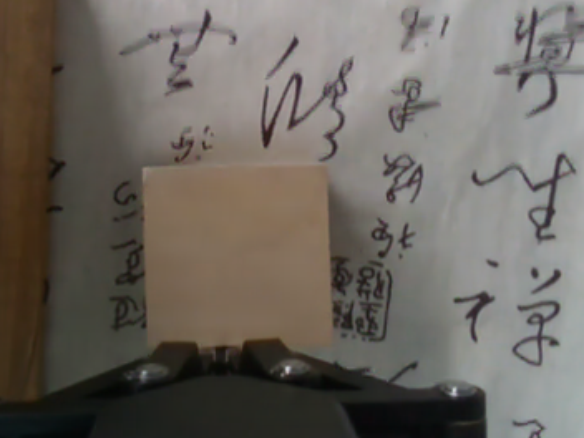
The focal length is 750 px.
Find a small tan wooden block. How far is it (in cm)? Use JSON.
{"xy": [234, 216], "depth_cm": 24.9}
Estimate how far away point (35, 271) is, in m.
0.30
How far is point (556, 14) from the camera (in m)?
0.30
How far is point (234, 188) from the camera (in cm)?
24.9
